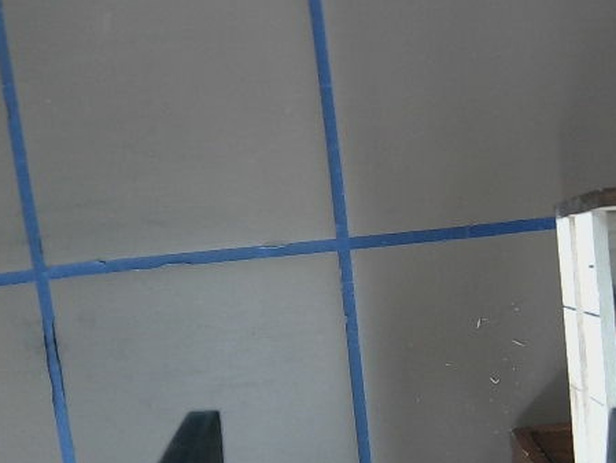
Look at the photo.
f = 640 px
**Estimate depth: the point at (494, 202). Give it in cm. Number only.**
48.6

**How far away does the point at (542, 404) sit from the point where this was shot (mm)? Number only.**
493

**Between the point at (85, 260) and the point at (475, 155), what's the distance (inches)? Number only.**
12.3

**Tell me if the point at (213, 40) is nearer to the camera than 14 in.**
no

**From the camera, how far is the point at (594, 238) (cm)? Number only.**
32.8

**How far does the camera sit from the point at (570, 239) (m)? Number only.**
0.366

